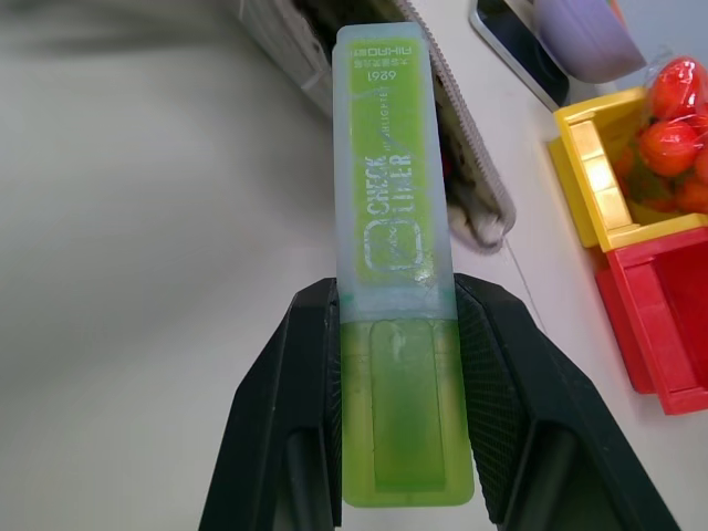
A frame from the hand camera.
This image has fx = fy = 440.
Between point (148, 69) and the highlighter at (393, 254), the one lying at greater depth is point (148, 69).
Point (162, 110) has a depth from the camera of 17.4 centimetres.
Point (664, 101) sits 32.1 centimetres from the camera.
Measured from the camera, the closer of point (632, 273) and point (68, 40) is point (68, 40).
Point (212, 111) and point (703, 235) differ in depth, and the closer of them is point (212, 111).
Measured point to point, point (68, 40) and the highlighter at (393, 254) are 15.9 centimetres apart.
